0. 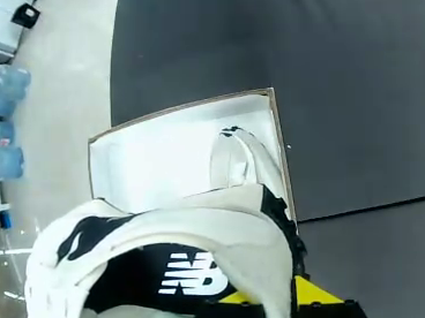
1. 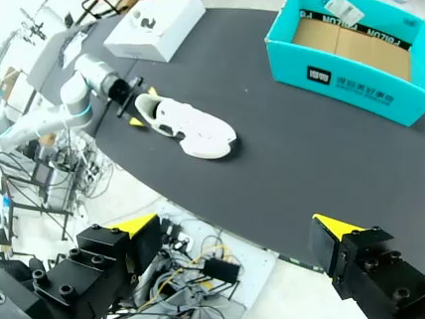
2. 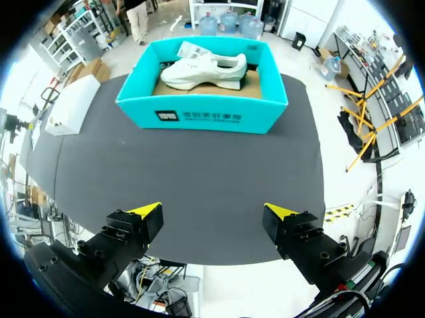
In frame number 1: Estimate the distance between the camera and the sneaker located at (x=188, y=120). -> Along the camera's viewing axis, the sneaker located at (x=188, y=120) is 492 mm out.
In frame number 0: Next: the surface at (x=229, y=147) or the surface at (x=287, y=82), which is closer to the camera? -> Comparing the surface at (x=229, y=147) with the surface at (x=287, y=82), the nearer to the camera is the surface at (x=229, y=147).
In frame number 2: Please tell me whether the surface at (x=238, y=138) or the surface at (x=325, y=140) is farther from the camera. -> Between the surface at (x=325, y=140) and the surface at (x=238, y=138), the one that lies farther from the camera is the surface at (x=325, y=140).
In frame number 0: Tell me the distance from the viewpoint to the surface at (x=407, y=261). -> The distance between the camera and the surface at (x=407, y=261) comes out to 302 mm.
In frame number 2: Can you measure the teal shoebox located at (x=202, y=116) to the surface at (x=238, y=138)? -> The surface at (x=238, y=138) lies at a distance from the teal shoebox located at (x=202, y=116) of about 129 mm.
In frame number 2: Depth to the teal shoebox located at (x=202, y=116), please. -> The estimated depth of the teal shoebox located at (x=202, y=116) from the camera is 334 mm.
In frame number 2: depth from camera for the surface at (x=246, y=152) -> Measured from the camera, the surface at (x=246, y=152) is 394 mm away.
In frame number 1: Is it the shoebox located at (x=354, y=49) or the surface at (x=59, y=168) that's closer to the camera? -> Of the surface at (x=59, y=168) and the shoebox located at (x=354, y=49), the one nearer the lens is the shoebox located at (x=354, y=49).
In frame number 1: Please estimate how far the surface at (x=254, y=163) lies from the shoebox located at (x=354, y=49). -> The direct distance between the surface at (x=254, y=163) and the shoebox located at (x=354, y=49) works out to 453 mm.
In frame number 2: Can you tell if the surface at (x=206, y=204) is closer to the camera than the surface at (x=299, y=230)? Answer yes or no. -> No
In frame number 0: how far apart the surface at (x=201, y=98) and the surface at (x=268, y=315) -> Going straight from the surface at (x=201, y=98) to the surface at (x=268, y=315) covers 373 mm.
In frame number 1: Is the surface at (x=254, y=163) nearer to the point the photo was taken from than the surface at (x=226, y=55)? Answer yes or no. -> Yes
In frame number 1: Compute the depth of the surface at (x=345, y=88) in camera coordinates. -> Relative to the camera, the surface at (x=345, y=88) sits at a depth of 388 mm.
